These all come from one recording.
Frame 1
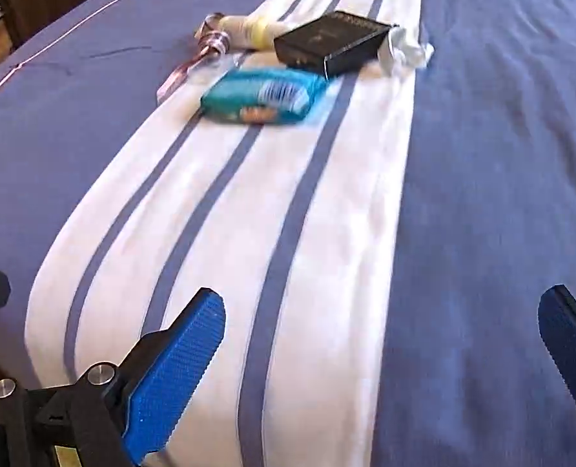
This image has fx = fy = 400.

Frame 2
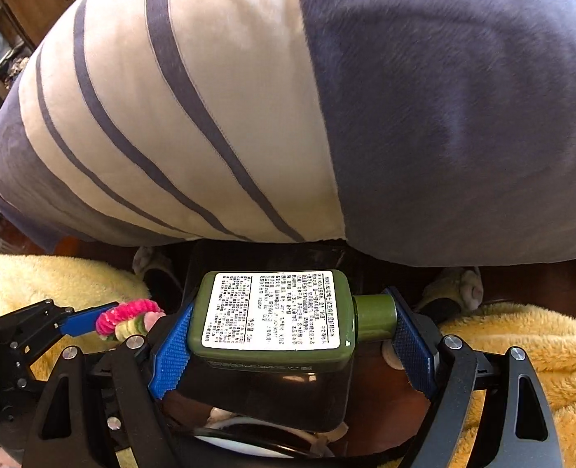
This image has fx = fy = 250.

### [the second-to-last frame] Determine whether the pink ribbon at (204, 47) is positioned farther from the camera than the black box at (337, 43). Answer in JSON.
{"result": true}

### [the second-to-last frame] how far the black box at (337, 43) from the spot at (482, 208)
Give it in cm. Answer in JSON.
{"result_cm": 17.4}

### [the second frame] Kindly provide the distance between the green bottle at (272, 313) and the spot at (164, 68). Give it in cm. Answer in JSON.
{"result_cm": 9.6}

